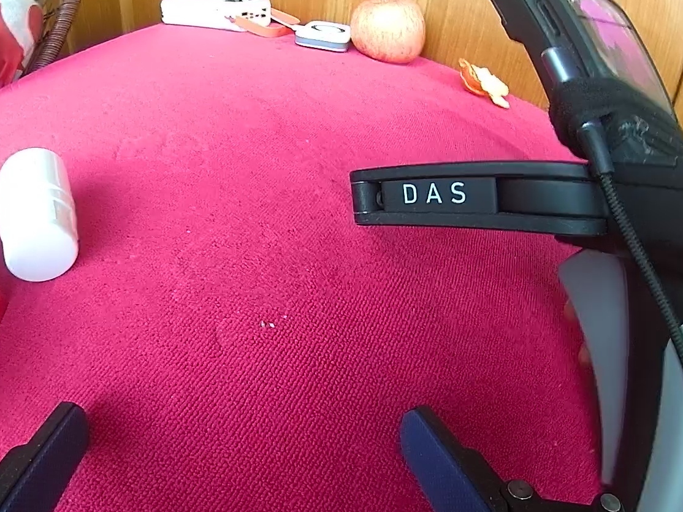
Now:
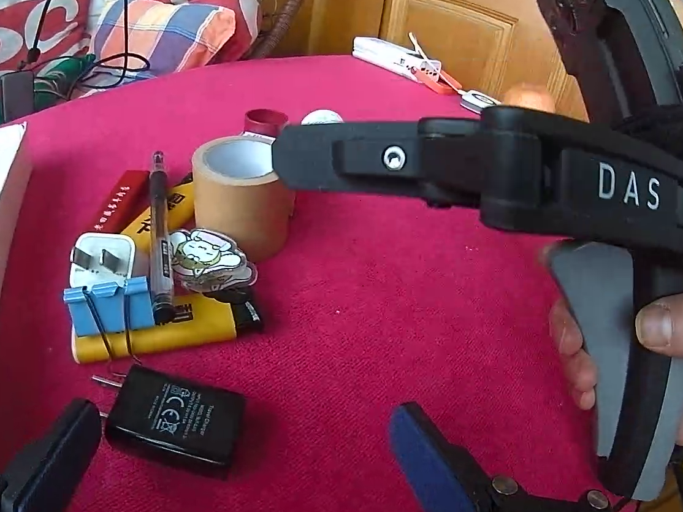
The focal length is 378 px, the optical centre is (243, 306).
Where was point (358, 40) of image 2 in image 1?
[165, 4]
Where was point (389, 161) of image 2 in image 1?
moved
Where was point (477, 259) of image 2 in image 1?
[288, 337]
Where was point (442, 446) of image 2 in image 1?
on the gripper
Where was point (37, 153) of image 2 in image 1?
out of view
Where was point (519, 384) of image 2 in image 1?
out of view
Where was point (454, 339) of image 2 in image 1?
out of view
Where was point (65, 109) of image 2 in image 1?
out of view
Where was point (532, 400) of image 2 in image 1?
out of view
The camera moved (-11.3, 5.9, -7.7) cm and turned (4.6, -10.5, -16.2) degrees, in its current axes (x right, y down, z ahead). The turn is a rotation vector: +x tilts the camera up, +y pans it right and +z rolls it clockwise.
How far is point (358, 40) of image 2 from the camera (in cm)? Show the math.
Same point in image 1: (165, 4)
Lens distortion: too large to triangulate
Depth ≈ 51.6 cm
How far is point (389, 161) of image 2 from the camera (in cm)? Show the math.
Same point in image 1: it moved, so can't triangulate
Depth ≈ 8.0 cm
